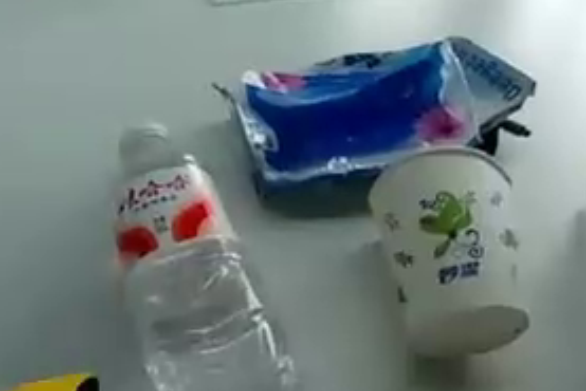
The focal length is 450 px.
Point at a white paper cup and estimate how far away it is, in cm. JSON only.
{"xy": [441, 199], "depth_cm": 19.0}
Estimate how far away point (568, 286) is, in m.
0.233
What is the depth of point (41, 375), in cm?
15.8
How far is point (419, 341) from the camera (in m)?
0.175
